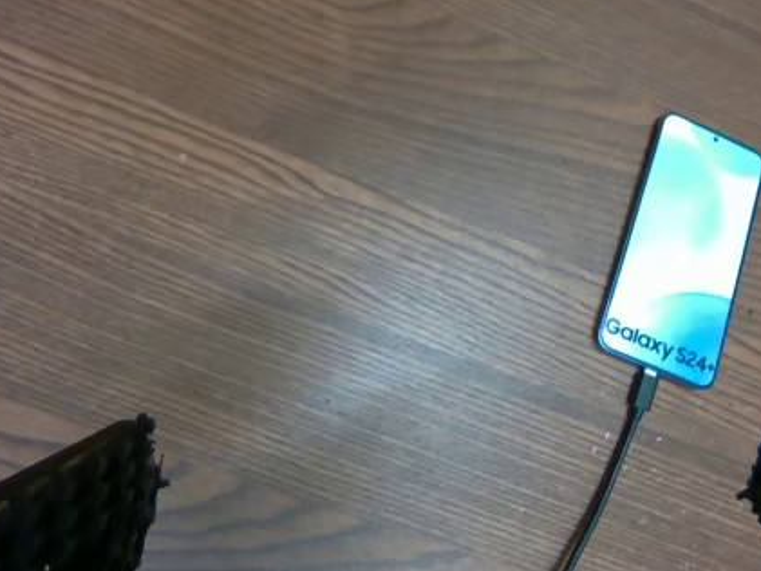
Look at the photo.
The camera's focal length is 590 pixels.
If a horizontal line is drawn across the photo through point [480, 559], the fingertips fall above it.
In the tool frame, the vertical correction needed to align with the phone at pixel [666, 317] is 111 mm down.
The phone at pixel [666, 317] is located 274 mm from the end effector's fingertips.
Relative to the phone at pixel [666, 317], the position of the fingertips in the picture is lower.
